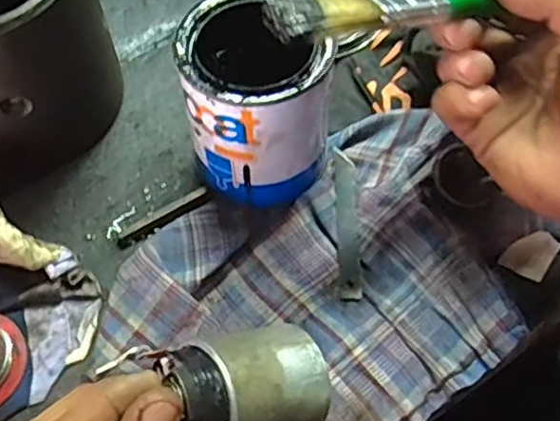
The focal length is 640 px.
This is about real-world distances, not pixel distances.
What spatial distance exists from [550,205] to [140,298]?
21.4 cm

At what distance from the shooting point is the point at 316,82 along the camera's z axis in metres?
0.313

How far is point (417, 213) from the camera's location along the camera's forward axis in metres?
0.380

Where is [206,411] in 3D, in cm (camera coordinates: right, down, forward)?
(-3.0, 7.8, 25.8)

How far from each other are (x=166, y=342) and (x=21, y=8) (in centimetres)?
19.2

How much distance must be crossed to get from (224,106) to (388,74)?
6.58 inches

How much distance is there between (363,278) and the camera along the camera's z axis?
37.7 cm

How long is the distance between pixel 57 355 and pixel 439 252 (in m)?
0.222

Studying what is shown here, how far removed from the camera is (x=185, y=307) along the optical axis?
358 millimetres

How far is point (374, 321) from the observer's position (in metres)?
0.363

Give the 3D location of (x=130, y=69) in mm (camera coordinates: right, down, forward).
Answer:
(-108, -101, 447)

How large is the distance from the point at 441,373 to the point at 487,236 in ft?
0.268

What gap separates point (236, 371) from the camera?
271 millimetres

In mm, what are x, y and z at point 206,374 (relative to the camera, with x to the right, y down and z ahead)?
(-31, 66, 266)

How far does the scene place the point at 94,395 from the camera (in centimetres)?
24.1

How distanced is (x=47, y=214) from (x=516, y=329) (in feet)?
0.926

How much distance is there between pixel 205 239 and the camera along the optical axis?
1.238ft

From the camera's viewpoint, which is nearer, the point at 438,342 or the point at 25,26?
the point at 25,26

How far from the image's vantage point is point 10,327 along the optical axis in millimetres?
361
